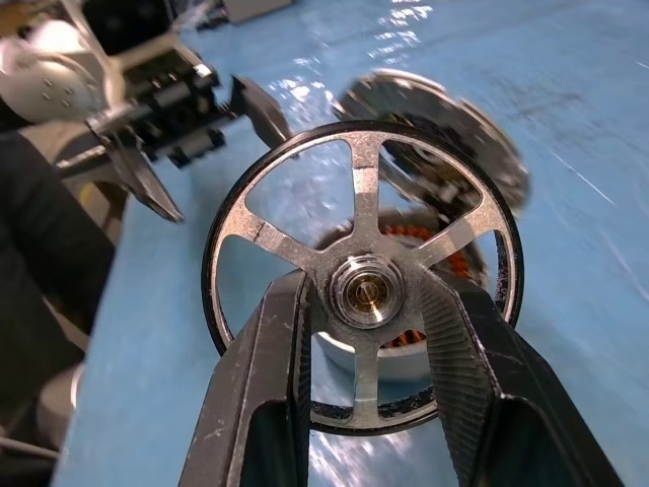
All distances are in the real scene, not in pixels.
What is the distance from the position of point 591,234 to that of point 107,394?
0.29 m

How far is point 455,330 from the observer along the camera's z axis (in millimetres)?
74

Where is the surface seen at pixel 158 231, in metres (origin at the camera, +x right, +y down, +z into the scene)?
(-0.134, -0.011, 0.337)

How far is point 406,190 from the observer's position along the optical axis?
204 mm

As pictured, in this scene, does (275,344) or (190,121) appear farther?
(190,121)

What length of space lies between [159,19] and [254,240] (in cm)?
18.0

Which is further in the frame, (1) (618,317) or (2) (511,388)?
(1) (618,317)

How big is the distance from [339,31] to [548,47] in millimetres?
282

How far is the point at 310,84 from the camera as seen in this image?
460 millimetres

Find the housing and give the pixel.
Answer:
(407, 336)

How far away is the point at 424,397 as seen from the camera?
0.346 feet

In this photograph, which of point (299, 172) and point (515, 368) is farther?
point (299, 172)

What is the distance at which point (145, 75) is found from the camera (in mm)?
221

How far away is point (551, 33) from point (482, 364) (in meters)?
0.46

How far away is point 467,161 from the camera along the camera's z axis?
0.306ft

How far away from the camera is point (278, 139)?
0.20 meters

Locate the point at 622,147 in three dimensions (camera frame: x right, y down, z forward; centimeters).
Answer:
(20.2, -6.5, 26.4)

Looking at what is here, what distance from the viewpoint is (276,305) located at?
3.03 inches
